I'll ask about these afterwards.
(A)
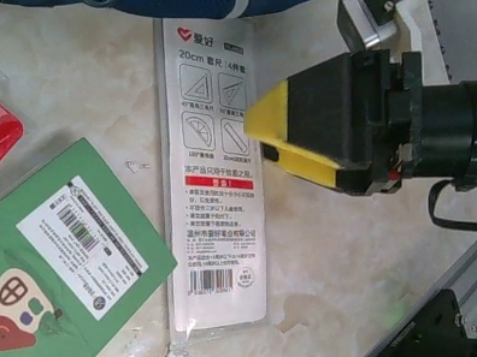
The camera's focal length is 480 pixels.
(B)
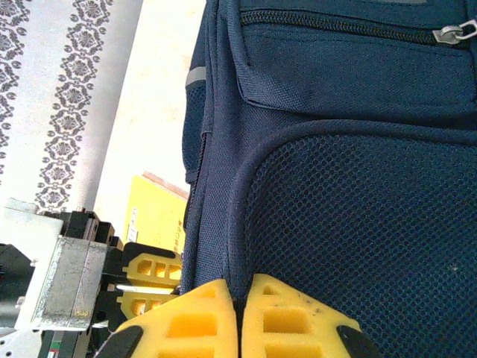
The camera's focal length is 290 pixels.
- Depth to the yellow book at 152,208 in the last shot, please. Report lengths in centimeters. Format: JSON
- {"answer_cm": 48.2}
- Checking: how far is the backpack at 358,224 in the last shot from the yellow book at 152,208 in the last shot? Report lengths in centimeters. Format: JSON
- {"answer_cm": 41.7}
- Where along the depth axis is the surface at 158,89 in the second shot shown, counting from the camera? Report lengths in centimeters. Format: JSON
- {"answer_cm": 52.5}
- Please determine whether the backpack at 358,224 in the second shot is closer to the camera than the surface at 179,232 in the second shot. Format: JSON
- {"answer": true}
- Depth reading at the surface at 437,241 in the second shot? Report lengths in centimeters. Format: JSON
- {"answer_cm": 11.4}
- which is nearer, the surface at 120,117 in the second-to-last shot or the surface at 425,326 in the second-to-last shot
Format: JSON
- {"answer": "surface at 120,117 in the second-to-last shot"}
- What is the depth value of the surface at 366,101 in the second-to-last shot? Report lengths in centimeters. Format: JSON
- {"answer_cm": 25.7}
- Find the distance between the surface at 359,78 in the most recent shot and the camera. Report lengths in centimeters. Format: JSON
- {"answer_cm": 13.7}
